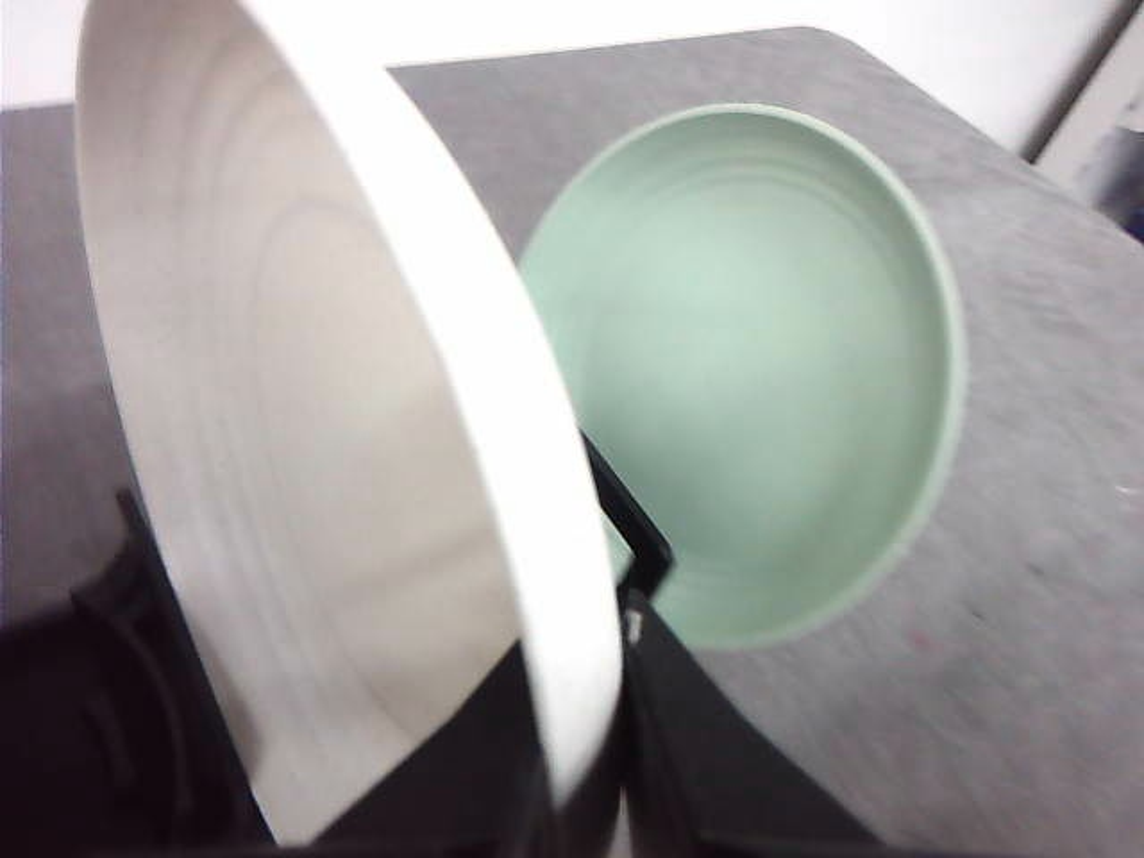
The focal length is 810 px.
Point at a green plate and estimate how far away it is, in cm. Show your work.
Position in the image: (737, 276)
Edges: (668, 118), (867, 589)
Size in the image = √((867 - 668)² + (589 - 118)²) = 511 px
Real size ≈ 18.8 cm
Distance from the camera = focal length × real size / size in the image = 810 × 18.8 / 511 = 29.8 cm
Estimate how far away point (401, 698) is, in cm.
18.2
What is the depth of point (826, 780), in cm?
33.1
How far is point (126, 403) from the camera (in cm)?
23.5
